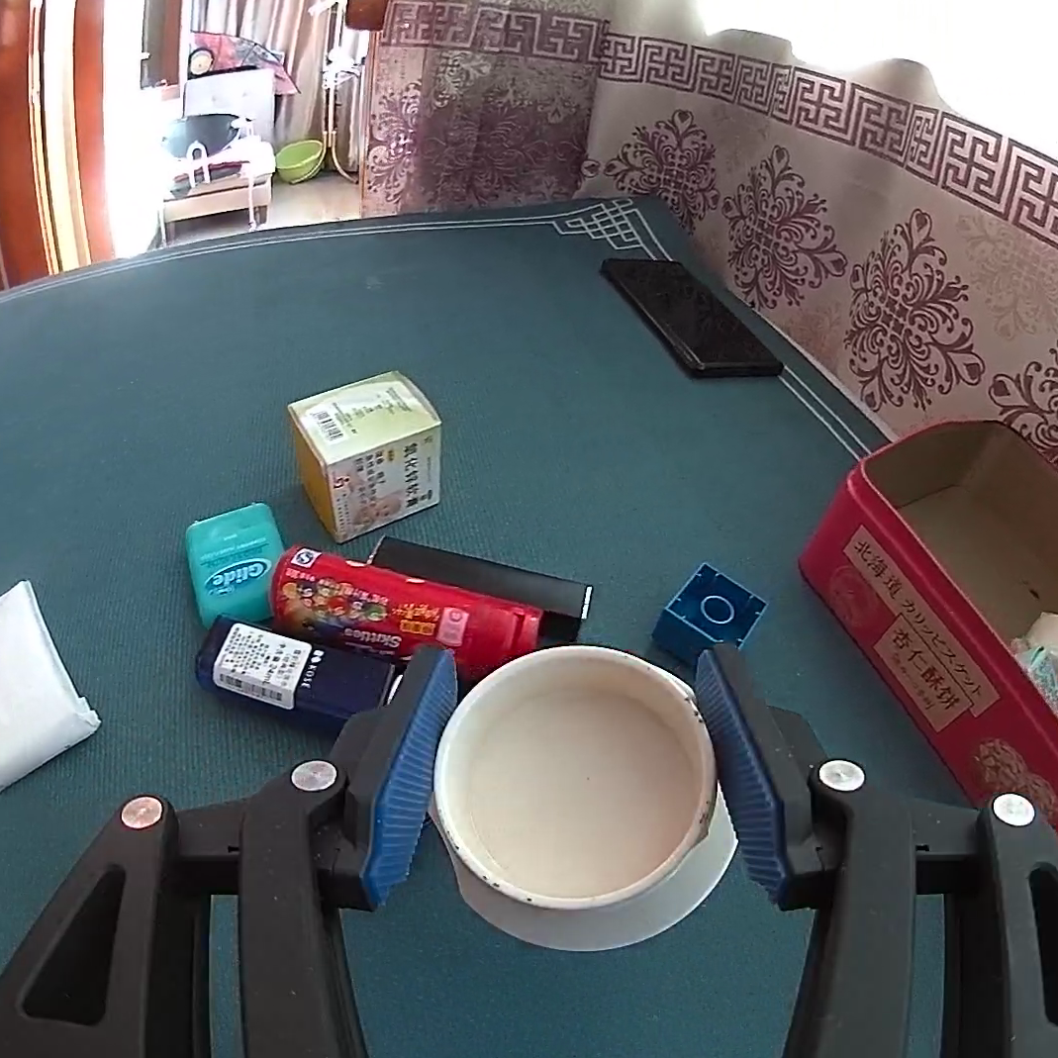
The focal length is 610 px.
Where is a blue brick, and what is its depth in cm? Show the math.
Position in the image: (711, 615)
Edges: (674, 596), (736, 645)
Size in pixels = √((736 - 674)² + (645 - 596)²) = 79 px
Actual size ≈ 3.0 cm
Distance from the camera = focal length × actual size / size in pixels = 610 × 3.0 / 79 = 23.2 cm
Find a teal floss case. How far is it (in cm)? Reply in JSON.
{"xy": [233, 555], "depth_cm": 20.3}
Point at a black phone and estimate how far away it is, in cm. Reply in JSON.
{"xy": [691, 318], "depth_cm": 41.9}
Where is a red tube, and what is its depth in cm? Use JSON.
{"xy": [404, 610], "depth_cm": 18.3}
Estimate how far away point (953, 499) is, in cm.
32.7
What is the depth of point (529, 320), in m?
0.393
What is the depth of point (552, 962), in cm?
13.9
